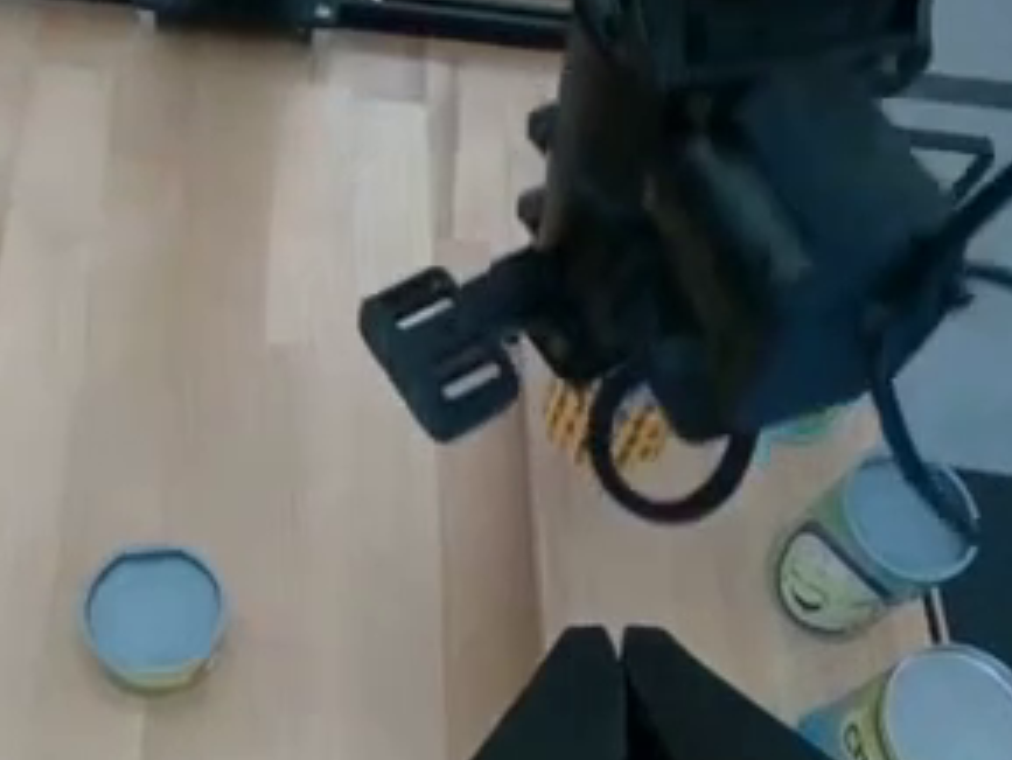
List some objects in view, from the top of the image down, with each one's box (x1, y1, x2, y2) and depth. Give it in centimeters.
- yellow tin can: [774, 455, 977, 637]; 49.1 cm
- yellow tin can: [81, 546, 228, 693]; 51.8 cm

